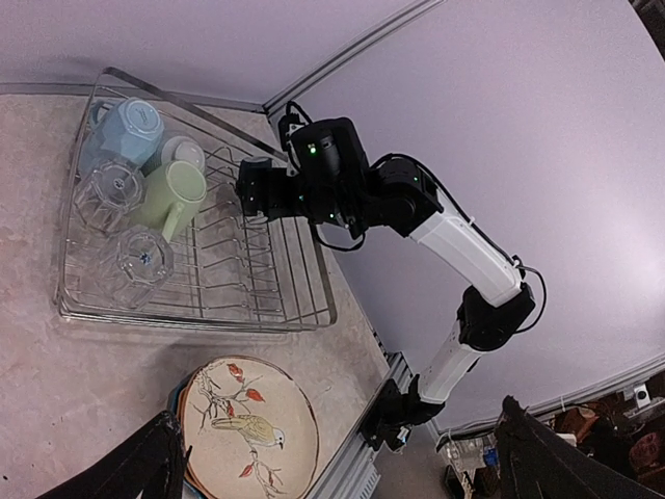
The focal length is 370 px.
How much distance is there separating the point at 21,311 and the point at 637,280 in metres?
1.08

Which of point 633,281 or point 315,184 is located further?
point 633,281

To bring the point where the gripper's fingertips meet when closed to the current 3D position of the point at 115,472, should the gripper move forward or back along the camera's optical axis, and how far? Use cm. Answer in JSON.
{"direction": "back", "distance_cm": 3.4}

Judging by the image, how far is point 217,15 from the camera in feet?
1.61

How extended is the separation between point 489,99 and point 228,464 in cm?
82.1

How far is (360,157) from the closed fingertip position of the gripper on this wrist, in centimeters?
33.6

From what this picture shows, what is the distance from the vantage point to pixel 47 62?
0.36 m

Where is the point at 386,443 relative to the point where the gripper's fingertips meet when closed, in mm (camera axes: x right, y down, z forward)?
(112, 365, 619)

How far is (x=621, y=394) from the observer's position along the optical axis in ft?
2.24

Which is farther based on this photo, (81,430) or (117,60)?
(117,60)

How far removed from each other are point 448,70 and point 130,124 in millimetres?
682

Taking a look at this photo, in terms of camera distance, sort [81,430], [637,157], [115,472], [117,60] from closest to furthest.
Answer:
[115,472]
[81,430]
[117,60]
[637,157]

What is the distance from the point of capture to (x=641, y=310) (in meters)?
0.64

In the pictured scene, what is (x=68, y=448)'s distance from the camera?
0.26m

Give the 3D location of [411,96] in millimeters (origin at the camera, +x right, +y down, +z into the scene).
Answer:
(182, -356, 787)

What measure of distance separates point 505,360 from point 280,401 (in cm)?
62.1

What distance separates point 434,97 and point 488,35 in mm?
199

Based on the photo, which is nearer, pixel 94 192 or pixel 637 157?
pixel 94 192

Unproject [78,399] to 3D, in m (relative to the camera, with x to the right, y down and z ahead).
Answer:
(-0.267, 0.157, 0.298)

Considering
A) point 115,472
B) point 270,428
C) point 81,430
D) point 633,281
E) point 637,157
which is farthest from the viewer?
point 633,281

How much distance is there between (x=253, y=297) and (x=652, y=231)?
85.4 centimetres

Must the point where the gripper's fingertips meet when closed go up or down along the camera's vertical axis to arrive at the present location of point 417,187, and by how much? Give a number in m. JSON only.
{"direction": "up", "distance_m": 0.119}

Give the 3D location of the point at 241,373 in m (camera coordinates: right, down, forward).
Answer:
(-0.116, 0.155, 0.435)

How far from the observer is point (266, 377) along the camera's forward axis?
17.98 inches

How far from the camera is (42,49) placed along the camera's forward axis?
0.33 meters

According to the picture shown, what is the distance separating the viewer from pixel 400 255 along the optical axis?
2.900ft

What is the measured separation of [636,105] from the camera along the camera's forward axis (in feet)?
1.85
